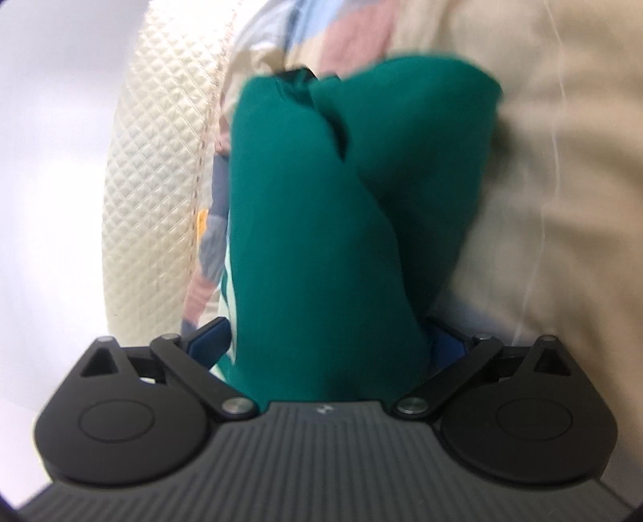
pixel <562, 127> camera depth ... 80 millimetres.
pixel <300, 202> distance from the beige duvet panel at <563, 181> ... 98 millimetres.
more distant of the beige duvet panel at <563, 181> / pixel <88, 257> ... Pixel <88, 257>.
the sweatshirt at <322, 249> depth ... 96 millimetres.
pixel <300, 202> depth ... 99 millimetres.
pixel <416, 243> distance from viewpoint ... 109 millimetres.
depth to pixel <259, 268> ... 106 millimetres.
